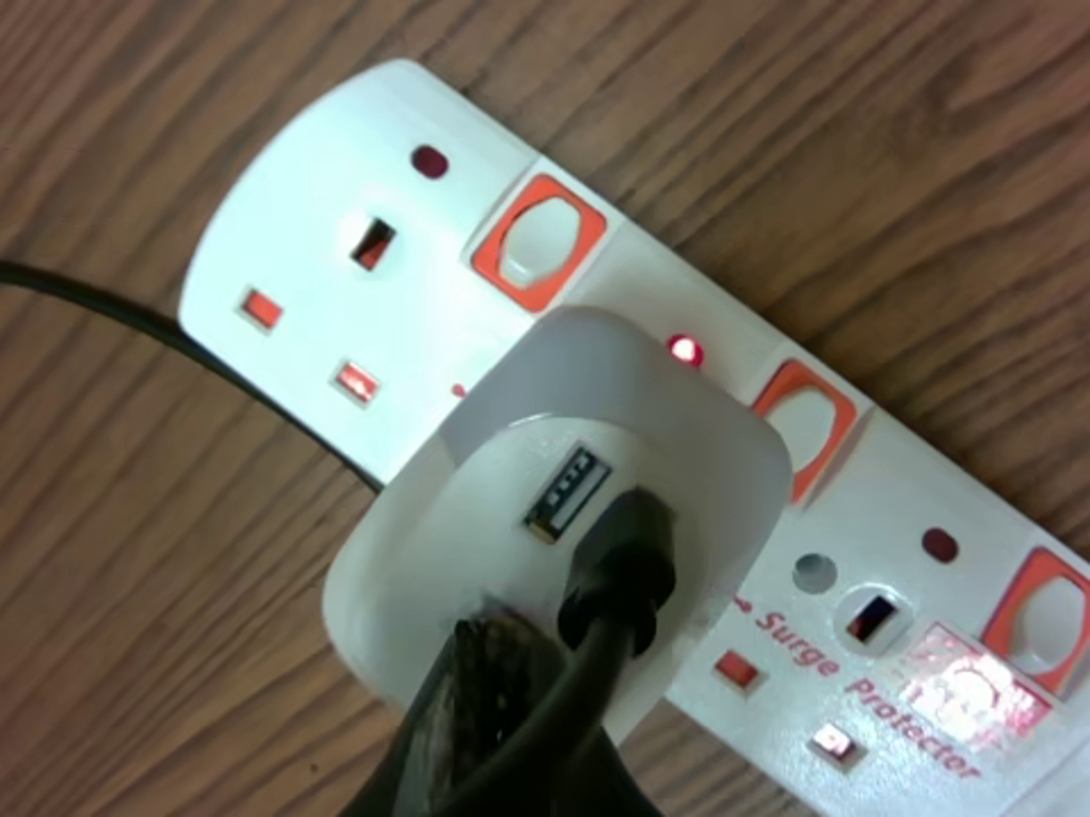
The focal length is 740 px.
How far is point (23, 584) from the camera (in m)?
0.181
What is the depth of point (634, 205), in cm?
14.8
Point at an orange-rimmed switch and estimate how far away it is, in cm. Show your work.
Position in the image: (543, 237)
Edge pixels: (503, 289), (576, 196)
Apparent size = sqrt((576 - 503)^2 + (289 - 196)^2) = 118 px
True size ≈ 2.1 cm
Distance from the camera = focal length * true size / apparent size = 740 * 2.1 / 118 = 13.2 cm
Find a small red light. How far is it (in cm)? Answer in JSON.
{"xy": [428, 159], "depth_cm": 12.7}
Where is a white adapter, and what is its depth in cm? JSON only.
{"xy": [580, 423], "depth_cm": 9.6}
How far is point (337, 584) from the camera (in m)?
0.111
